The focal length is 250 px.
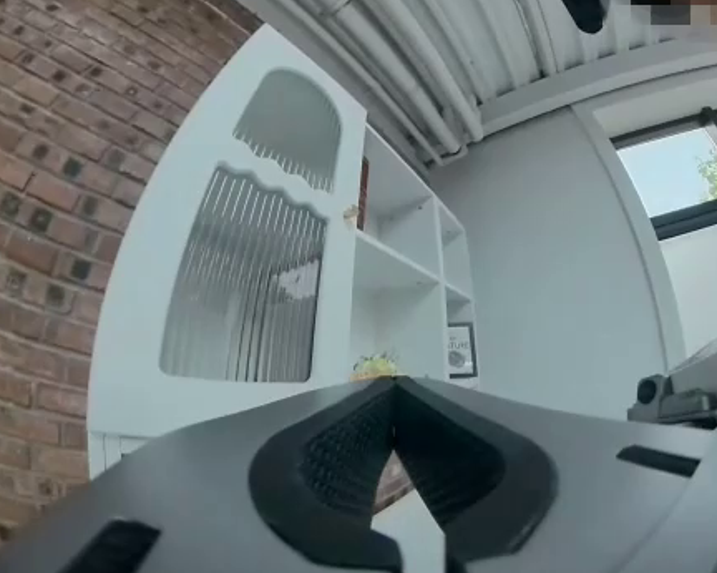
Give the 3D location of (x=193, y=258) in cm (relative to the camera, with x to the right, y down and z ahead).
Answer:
(-17.4, -2.6, 24.2)

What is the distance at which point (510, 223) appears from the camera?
1.14 meters

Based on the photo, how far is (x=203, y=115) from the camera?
24.7 cm

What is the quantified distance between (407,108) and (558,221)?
3.181 feet

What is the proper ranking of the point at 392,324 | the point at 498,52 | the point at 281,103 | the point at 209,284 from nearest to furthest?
the point at 209,284 → the point at 281,103 → the point at 392,324 → the point at 498,52

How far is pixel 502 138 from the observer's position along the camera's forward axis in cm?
122.5

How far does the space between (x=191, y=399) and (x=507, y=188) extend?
4.973 feet

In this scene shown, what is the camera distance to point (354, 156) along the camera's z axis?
45.1 cm

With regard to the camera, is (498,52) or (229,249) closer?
(229,249)

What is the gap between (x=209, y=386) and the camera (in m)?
0.24

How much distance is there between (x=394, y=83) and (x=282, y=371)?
1.20 meters

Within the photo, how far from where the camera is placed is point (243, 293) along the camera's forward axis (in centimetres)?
28.1

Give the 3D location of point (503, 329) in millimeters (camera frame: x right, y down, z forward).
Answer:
(688, 223, 1085)

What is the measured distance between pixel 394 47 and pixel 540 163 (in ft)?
3.33

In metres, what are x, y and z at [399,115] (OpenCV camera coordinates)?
(0.189, -0.857, 1.068)

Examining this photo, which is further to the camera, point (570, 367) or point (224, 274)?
point (570, 367)

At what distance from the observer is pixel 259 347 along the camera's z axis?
28.7 centimetres

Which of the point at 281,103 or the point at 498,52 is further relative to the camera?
the point at 498,52

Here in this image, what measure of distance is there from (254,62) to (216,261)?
12.95 inches

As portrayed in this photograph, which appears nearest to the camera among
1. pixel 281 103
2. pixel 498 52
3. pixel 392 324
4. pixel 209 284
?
pixel 209 284

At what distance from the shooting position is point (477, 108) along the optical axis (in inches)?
47.40

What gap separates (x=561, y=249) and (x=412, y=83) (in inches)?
41.19

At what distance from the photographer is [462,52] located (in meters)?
0.94
